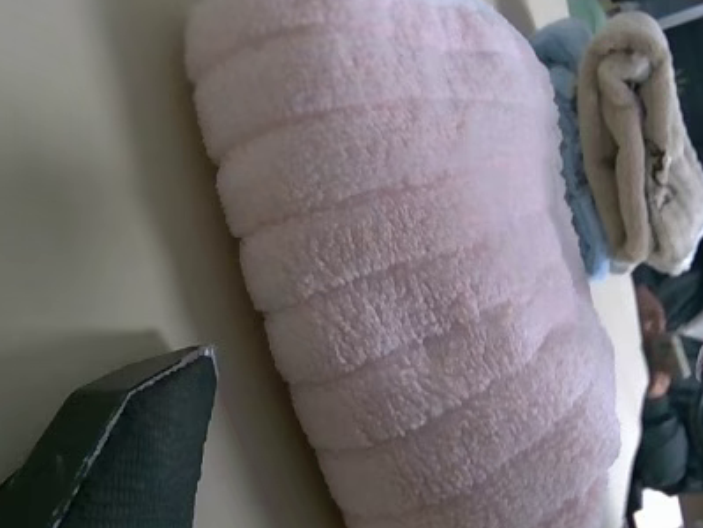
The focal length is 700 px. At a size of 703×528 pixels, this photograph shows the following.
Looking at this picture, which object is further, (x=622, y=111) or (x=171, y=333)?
(x=622, y=111)

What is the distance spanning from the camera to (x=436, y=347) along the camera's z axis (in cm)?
10.0

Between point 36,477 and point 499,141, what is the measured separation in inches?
3.29

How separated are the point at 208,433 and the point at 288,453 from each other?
0.019m

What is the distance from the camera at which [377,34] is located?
0.100 meters

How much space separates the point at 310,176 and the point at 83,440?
0.150ft

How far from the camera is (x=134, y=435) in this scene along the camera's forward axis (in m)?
0.075

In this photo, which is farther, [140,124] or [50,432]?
[140,124]

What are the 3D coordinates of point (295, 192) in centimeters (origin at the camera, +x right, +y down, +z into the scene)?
(-0.8, -1.0, 9.8)

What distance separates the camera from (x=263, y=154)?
9.9 centimetres

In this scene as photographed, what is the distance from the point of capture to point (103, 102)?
0.097 m

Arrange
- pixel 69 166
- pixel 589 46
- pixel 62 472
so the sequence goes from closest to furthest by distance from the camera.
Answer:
pixel 62 472
pixel 69 166
pixel 589 46

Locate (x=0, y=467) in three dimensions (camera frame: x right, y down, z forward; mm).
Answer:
(-35, 21, 70)

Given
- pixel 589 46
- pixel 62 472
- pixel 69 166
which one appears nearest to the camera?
pixel 62 472

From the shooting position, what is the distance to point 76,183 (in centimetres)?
9.0

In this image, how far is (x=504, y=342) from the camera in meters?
0.103

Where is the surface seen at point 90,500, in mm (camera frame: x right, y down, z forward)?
(-24, 22, 65)

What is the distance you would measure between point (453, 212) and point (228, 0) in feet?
0.140

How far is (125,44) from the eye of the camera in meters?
0.104

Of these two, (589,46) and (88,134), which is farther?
(589,46)

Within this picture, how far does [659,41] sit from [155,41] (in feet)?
1.116

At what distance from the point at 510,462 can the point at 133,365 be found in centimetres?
5.7

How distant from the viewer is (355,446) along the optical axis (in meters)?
0.102
